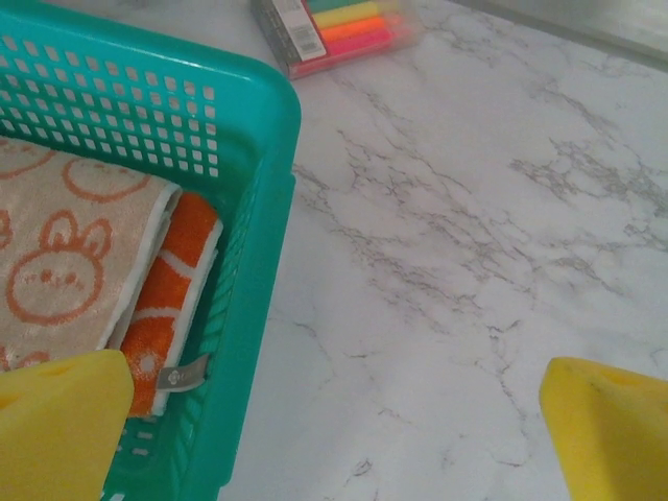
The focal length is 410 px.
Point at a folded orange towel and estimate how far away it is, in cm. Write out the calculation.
Position in the image: (172, 292)
Edge pixels: (129, 416), (201, 198)
Size in pixels = sqrt((201 - 129)^2 + (416 - 198)^2) = 230 px
True size: about 13.7 cm
Distance = focal length * true size / size in pixels = 410 * 13.7 / 230 = 24.4 cm
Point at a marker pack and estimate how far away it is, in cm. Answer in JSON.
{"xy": [334, 27], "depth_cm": 34.6}
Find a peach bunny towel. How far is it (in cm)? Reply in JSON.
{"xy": [63, 261], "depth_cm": 22.6}
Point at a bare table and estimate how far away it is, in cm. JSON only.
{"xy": [470, 261], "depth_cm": 32.2}
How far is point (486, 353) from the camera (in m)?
0.302
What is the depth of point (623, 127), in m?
0.394
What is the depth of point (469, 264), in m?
0.321
